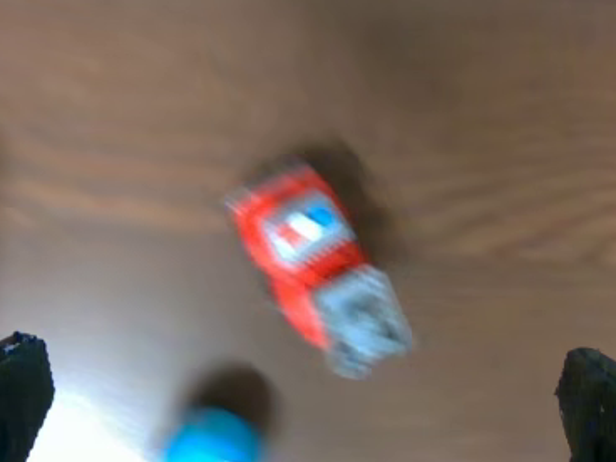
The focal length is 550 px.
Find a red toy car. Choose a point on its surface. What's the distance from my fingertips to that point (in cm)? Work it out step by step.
Where the fingertips would meet: at (298, 384), depth ≈ 9.5 cm
Red toy car: at (332, 290), depth ≈ 27.4 cm
Ahead = object depth - fingertip depth = 27.4 - 9.5 = 17.9 cm
Right of the fingertips ≈ 1.7 cm
Down from the fingertips ≈ 1.8 cm
Distance = sqrt(ahead^2 + right^2 + down^2) = sqrt(17.9^2 + 1.7^2 + 1.8^2) = 18.1 cm
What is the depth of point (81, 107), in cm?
34.2
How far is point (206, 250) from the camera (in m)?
0.344
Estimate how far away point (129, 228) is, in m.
0.339
